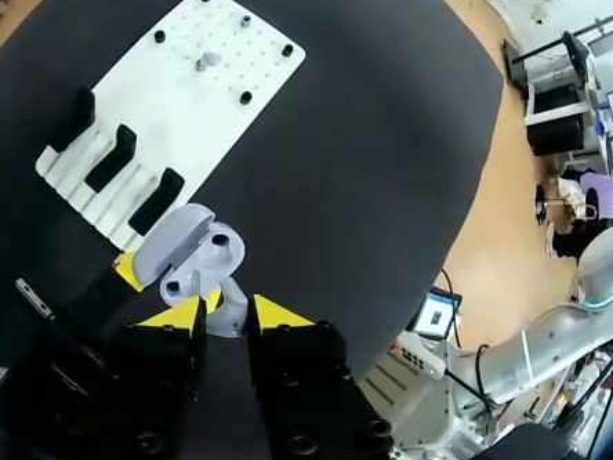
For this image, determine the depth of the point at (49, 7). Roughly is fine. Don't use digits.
Seventeen centimetres.

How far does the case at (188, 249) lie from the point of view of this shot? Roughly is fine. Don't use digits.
Thirteen centimetres.

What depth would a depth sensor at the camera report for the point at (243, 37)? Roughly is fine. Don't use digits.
Twenty-seven centimetres.

